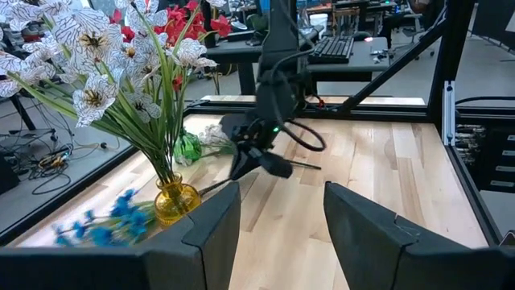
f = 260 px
If the camera image were accidentally flipped horizontally once, which side of the gripper would the yellow vase be on, left or right?
[1] left [2] right
Answer:
2
To push the blue flower sprig out of the shot without it ever being centred, should the camera turn left or right?
[1] left [2] right
Answer:
2
If the blue flower sprig were slid right in the camera's view with the gripper held still, would the two get closer?
[1] no [2] yes
Answer:
2
